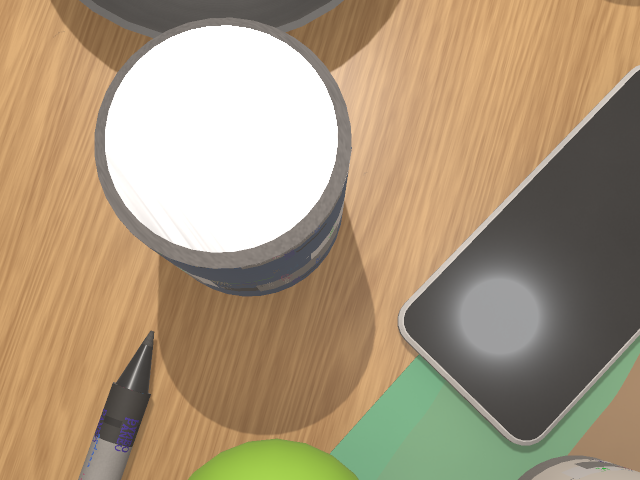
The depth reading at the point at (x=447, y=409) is 34.7 centimetres.
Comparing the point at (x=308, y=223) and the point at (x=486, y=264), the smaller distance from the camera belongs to the point at (x=308, y=223).
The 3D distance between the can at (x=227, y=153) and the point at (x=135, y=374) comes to 12.4 centimetres.
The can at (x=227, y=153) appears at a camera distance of 25.0 centimetres.
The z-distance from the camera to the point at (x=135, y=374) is 33.8 centimetres.
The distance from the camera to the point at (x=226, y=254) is 24.7 centimetres.
